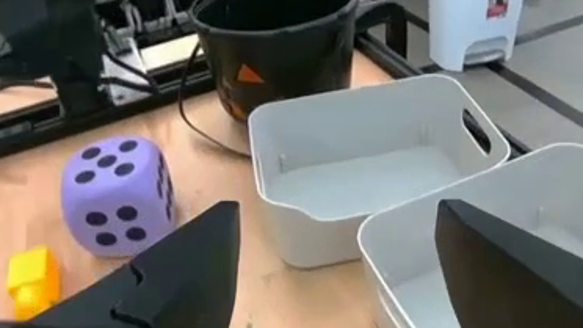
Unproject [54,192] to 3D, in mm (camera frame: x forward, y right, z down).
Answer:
(533, -250, 29)

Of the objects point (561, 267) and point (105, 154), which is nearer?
point (561, 267)

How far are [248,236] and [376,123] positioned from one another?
16.5 cm

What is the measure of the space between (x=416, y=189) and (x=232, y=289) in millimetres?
396

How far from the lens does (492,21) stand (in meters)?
2.058

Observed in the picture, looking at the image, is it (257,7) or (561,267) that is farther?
(257,7)

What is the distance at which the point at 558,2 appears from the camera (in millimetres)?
2612

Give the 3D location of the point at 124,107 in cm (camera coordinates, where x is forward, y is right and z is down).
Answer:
(62.3, -20.7, -7.0)

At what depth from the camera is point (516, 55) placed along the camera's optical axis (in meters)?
2.246

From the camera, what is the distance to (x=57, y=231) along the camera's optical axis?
487 millimetres

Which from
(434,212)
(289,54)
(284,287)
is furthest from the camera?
(289,54)

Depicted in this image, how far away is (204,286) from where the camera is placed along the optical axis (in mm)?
78

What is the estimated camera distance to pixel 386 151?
517 mm

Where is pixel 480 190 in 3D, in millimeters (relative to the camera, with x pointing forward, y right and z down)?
(368, 136, 19)

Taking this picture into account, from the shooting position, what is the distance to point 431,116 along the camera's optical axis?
49.3 centimetres

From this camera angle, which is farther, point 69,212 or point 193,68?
point 193,68

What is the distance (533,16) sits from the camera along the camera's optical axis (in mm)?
2519

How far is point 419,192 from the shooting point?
1.541 ft

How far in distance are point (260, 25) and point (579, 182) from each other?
1.269 feet

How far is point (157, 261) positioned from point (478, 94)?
7.008ft

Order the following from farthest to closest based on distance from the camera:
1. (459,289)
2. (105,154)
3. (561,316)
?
1. (105,154)
2. (459,289)
3. (561,316)

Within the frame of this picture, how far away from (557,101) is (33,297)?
201.9 cm

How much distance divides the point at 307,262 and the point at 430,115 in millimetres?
192
